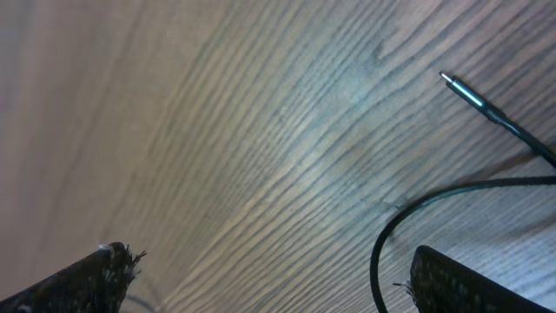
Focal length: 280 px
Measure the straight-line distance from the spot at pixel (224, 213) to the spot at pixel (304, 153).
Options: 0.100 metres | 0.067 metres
0.100 metres
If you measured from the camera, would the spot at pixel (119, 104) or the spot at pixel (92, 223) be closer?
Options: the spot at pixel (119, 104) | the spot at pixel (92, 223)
the spot at pixel (119, 104)
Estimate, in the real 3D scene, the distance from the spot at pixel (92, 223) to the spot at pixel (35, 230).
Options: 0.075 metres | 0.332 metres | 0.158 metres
0.158 metres
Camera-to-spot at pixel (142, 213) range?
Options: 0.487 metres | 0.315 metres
0.315 metres
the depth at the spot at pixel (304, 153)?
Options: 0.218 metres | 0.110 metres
0.218 metres
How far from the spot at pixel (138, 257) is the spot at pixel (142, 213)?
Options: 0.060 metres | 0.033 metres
0.060 metres
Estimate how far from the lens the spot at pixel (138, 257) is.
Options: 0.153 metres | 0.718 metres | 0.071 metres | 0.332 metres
0.332 metres
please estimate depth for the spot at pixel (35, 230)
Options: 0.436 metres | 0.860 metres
0.436 metres
